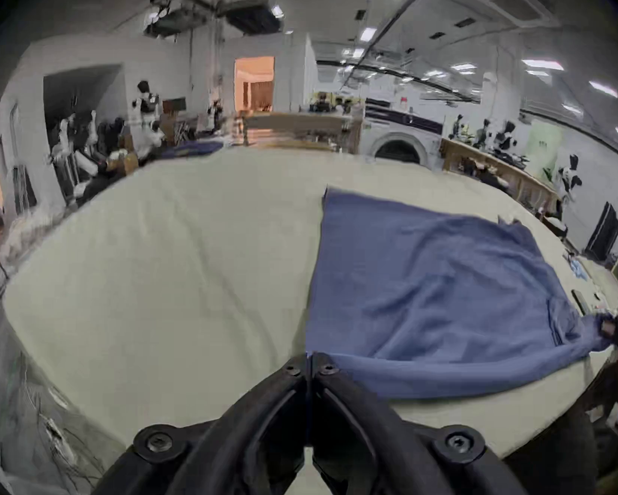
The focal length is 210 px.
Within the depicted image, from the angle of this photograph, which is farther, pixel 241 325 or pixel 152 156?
pixel 152 156

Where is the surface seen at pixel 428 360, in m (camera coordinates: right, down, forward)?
(0.125, 0.114, 0.178)

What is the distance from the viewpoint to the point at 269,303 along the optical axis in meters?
0.230

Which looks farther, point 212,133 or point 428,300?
point 212,133

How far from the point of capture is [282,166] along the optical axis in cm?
66.6

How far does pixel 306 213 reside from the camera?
40.4 centimetres

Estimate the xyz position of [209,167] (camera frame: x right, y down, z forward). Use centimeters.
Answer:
(-33.1, -27.1, 63.8)

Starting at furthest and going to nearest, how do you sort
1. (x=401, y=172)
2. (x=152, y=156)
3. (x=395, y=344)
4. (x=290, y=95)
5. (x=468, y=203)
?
(x=290, y=95)
(x=152, y=156)
(x=401, y=172)
(x=468, y=203)
(x=395, y=344)

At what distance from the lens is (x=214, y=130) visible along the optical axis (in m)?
3.046

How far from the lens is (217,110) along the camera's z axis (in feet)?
9.478

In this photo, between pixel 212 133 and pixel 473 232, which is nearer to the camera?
pixel 473 232

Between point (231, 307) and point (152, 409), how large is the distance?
13.9cm

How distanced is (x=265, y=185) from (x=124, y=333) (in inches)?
17.31

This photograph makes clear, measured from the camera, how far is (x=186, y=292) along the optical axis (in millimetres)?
230

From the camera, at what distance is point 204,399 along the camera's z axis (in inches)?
5.44

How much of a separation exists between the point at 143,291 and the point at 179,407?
16.5cm

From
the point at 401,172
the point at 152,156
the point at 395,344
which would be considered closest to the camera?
the point at 395,344

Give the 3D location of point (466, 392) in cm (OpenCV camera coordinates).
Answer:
(15.6, 13.9, 13.7)

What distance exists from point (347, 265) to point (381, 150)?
133.1 centimetres

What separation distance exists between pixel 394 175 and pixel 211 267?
2.253ft

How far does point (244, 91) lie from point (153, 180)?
6.355 meters

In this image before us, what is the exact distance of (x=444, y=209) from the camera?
507mm

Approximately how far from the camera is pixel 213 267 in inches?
10.57
